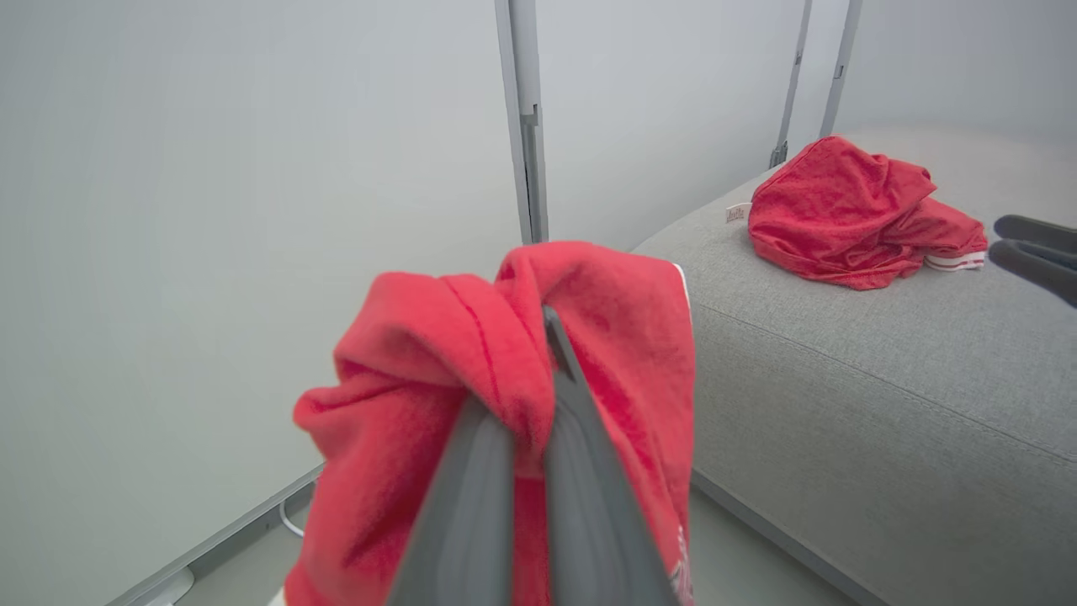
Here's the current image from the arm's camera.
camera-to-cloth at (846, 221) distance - 16.1 inches
